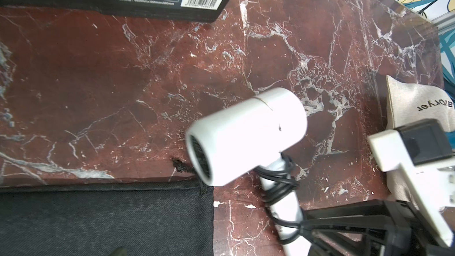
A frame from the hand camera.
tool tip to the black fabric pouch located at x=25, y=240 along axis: 1.6 in
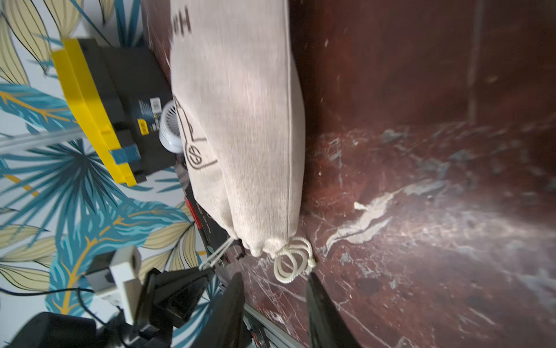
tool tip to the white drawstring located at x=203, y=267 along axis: 5.6 in
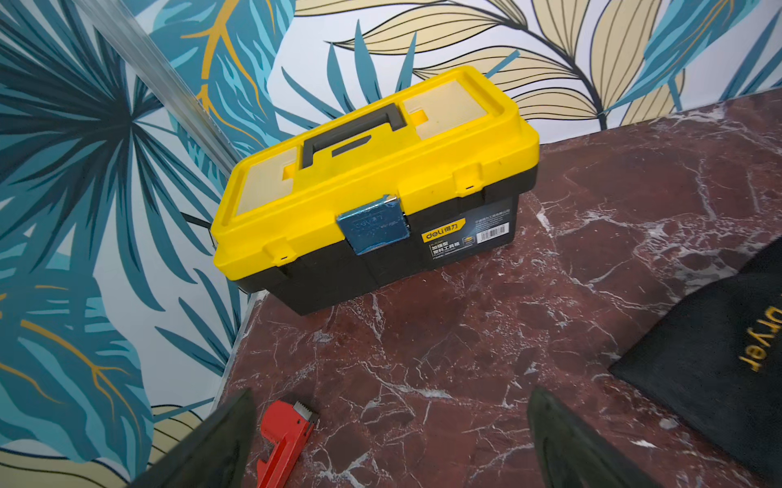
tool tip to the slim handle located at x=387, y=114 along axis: 11.8 in
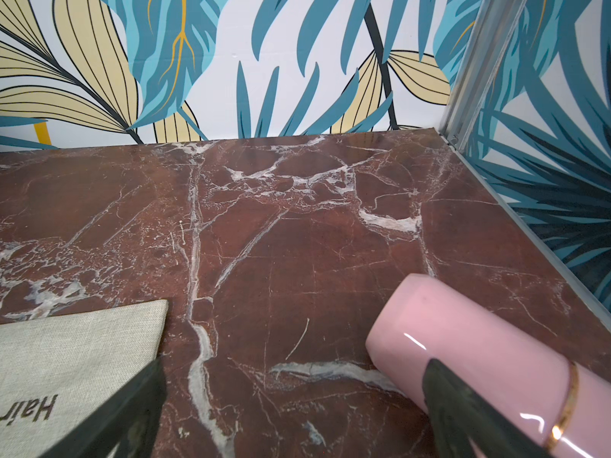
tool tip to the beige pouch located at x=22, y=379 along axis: 2.1 in
